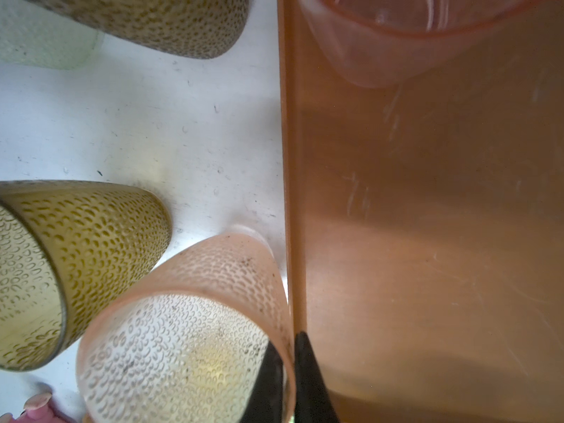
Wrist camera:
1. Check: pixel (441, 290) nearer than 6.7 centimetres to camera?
No
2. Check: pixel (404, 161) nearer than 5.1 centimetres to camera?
No
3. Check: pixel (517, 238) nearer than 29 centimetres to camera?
Yes
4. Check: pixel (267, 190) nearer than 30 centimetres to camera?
Yes
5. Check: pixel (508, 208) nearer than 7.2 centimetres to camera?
No
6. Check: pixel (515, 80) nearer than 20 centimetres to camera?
Yes
